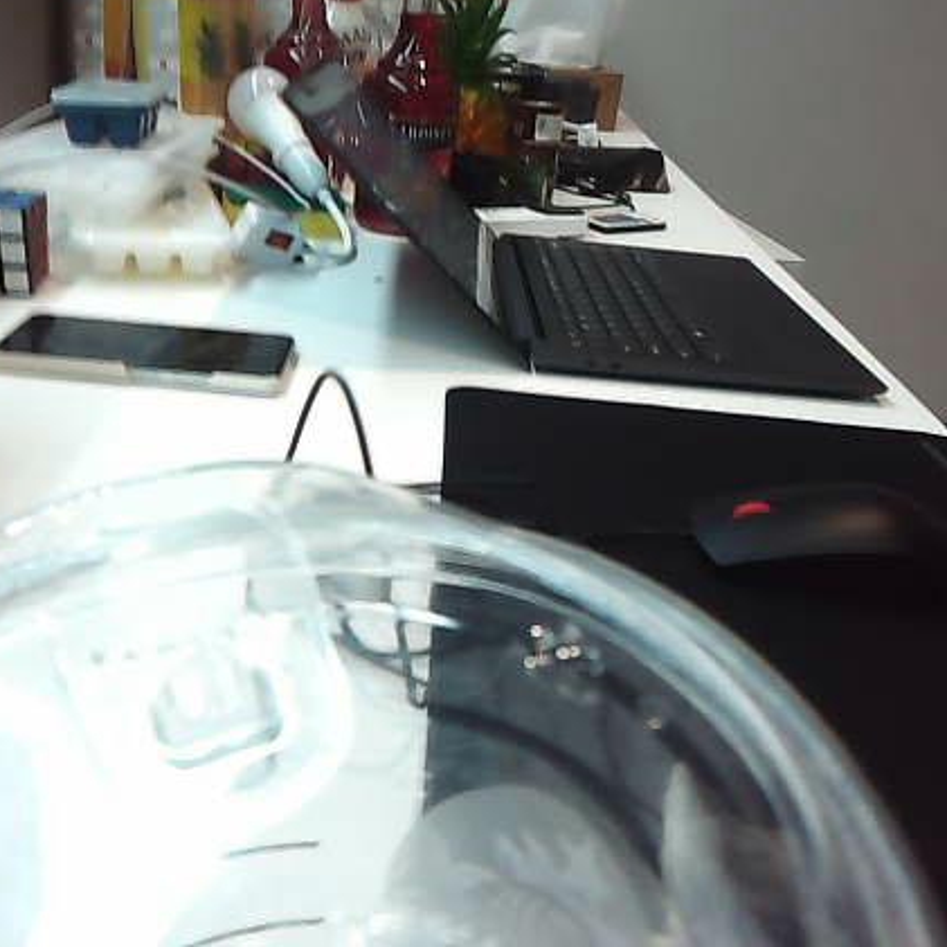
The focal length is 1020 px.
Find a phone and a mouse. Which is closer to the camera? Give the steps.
Phone: at (217, 361), depth ≈ 57.4 cm
Mouse: at (810, 520), depth ≈ 41.7 cm
Comparison: 41.7 < 57.4
Closer to the camera: mouse
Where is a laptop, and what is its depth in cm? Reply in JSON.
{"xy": [585, 307], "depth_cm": 71.4}
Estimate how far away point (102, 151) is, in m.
0.737
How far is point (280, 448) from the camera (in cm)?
50.2
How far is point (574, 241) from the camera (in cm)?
89.5
